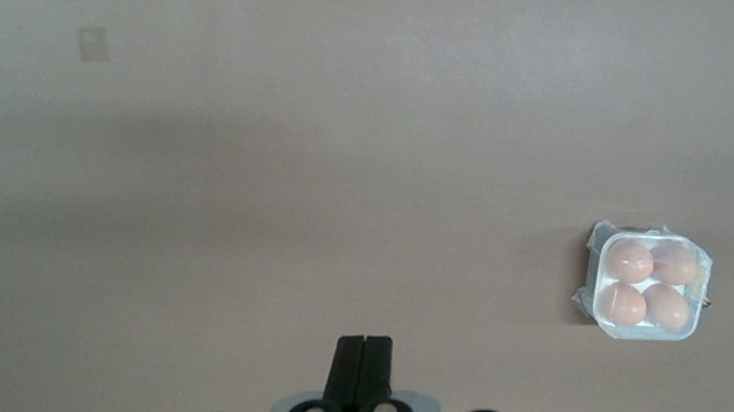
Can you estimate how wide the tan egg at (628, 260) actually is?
The tan egg at (628, 260) measures 4.3 cm across.
